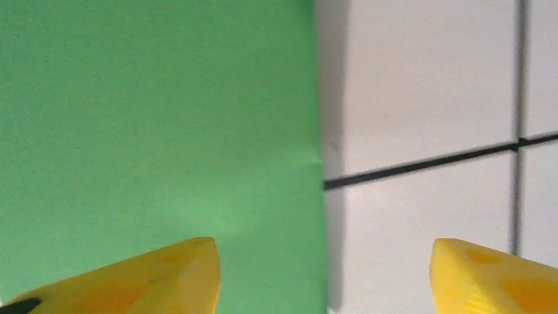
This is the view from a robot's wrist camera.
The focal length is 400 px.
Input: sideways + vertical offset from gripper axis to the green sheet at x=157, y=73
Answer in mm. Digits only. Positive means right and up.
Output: -48, 32
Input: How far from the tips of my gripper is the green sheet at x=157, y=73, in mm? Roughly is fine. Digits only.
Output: 69
